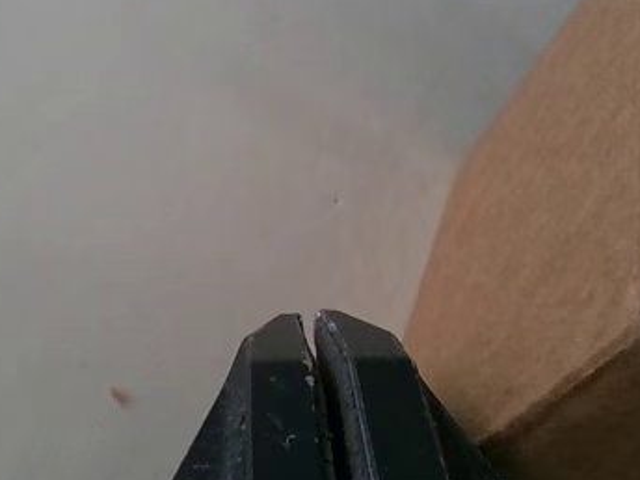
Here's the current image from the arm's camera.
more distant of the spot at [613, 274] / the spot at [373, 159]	the spot at [373, 159]
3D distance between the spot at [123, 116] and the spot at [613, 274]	9.3 centimetres
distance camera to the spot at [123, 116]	13.3 centimetres
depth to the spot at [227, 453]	6.7 centimetres
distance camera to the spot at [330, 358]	8.3 centimetres
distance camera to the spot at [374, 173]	15.3 centimetres
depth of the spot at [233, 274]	12.2 centimetres
